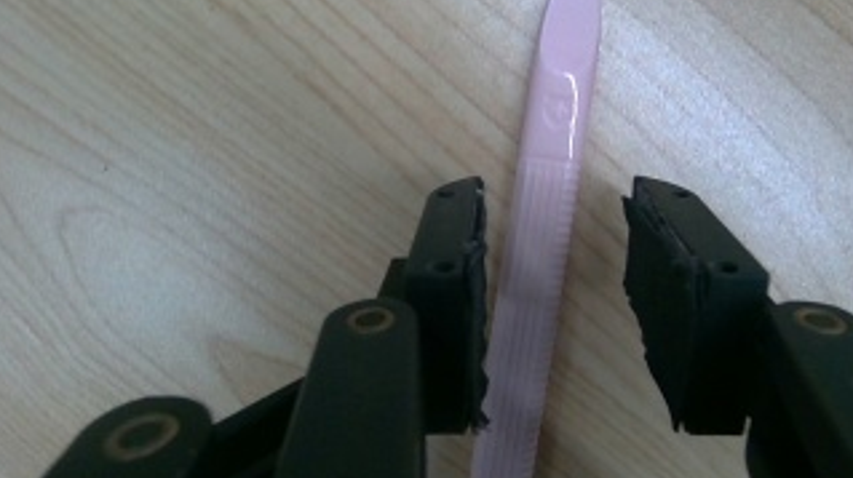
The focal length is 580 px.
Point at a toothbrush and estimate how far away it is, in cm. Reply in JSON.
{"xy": [525, 321], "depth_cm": 12.1}
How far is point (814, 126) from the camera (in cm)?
11.9
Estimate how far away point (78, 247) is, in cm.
12.6
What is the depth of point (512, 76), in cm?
12.1
